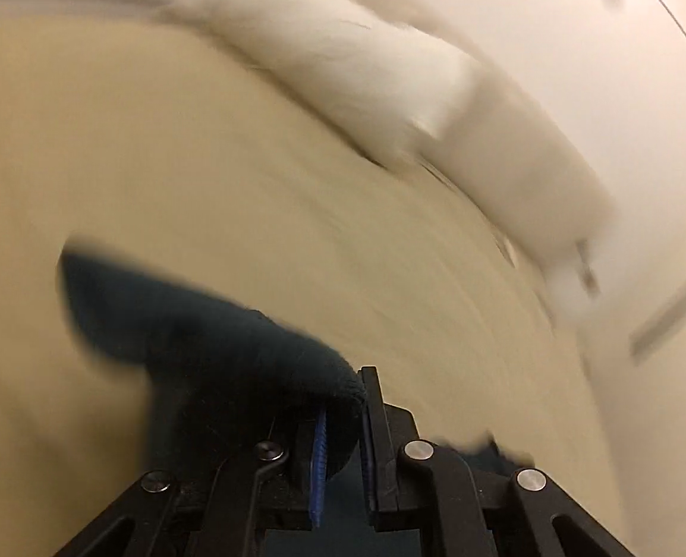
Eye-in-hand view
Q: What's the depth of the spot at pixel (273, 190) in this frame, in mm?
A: Looks like 405 mm.
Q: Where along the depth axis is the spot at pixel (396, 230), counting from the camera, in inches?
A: It's 23.2 in away.
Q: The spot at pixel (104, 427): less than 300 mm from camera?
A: yes
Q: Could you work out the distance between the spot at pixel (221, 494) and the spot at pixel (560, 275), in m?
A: About 2.268 m, straight-line.
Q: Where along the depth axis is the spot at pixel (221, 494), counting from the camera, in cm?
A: 6.2 cm, roughly.
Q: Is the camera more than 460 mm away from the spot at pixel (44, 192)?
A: no
